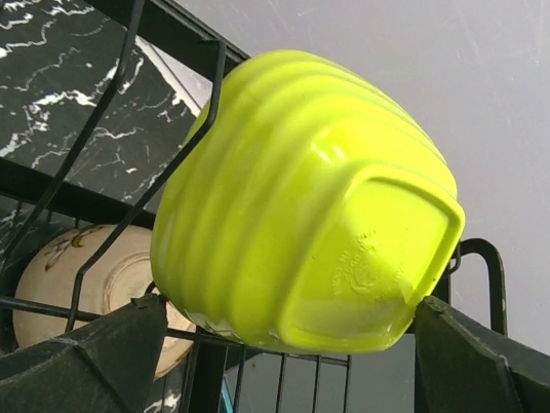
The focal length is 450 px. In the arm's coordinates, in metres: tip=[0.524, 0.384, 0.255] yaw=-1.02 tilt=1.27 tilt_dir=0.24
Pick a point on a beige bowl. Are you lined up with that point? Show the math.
Beige bowl: at (118, 279)
Going straight down, the gripper lands at: (287, 303)
Error right in the picture ~ 0.000 m
Error up in the picture ~ 0.029 m
Picture right, in the arm's axes = (cos(yaw), sin(yaw)) = (cos(-1.02), sin(-1.02)) = (0.523, -0.852)
Picture up, in the arm's axes = (-sin(yaw), cos(yaw)) = (0.852, 0.523)
Move = error right * picture right + error up * picture up = 0.000 * (0.523, -0.852) + 0.029 * (0.852, 0.523) = (0.025, 0.015) m
Goal = tip + move = (0.524, 0.384) + (0.025, 0.015) = (0.549, 0.399) m
Length of the move = sqrt(0.025**2 + 0.015**2) = 0.029 m
Lined up (within 0.02 m)? 0.029 >= 0.02, so no
